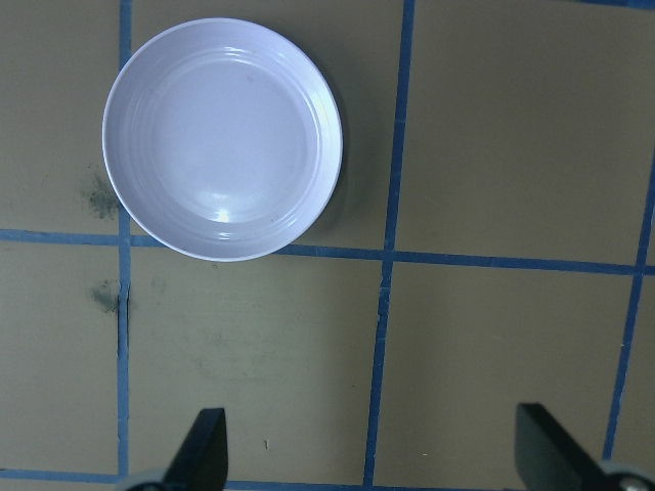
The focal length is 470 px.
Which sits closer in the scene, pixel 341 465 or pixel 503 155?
pixel 503 155

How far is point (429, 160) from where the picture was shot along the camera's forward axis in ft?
1.409

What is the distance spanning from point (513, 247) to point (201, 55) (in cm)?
32.7

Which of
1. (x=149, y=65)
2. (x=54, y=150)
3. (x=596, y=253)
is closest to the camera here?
(x=149, y=65)

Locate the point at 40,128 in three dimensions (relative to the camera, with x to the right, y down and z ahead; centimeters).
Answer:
(-25.8, -10.1, 41.4)

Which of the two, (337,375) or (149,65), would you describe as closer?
(149,65)

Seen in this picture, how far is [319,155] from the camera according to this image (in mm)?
417

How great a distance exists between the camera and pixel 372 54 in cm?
41.4

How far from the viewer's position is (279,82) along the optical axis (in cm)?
41.1

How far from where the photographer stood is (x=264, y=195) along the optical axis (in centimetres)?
42.7

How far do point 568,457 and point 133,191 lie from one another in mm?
383

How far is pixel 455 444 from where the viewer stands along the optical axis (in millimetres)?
472

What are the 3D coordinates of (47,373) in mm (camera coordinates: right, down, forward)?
(-271, 125, 448)

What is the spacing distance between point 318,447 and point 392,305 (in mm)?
161

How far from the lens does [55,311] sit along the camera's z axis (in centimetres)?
43.9

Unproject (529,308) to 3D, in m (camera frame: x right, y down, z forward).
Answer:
(0.188, 0.063, 0.453)

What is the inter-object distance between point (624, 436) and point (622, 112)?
32.1cm

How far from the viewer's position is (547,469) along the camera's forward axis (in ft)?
0.405

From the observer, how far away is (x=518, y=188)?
436 millimetres

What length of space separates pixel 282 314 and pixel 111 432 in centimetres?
20.5

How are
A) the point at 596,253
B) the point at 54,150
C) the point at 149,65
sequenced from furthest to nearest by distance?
the point at 596,253, the point at 54,150, the point at 149,65

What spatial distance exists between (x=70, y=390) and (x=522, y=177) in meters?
0.471

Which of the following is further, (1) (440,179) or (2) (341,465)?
(2) (341,465)
